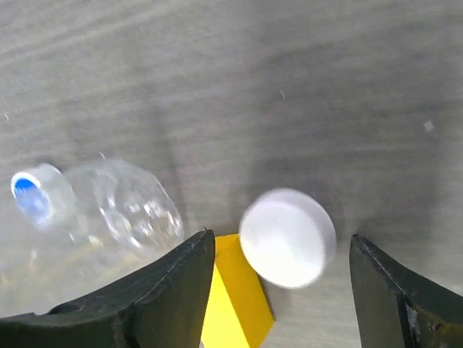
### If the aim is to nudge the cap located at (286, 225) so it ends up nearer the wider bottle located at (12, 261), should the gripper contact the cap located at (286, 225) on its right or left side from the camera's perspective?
right

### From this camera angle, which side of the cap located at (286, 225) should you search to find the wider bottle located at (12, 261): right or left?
left

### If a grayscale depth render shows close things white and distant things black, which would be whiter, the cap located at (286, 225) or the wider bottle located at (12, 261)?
the cap

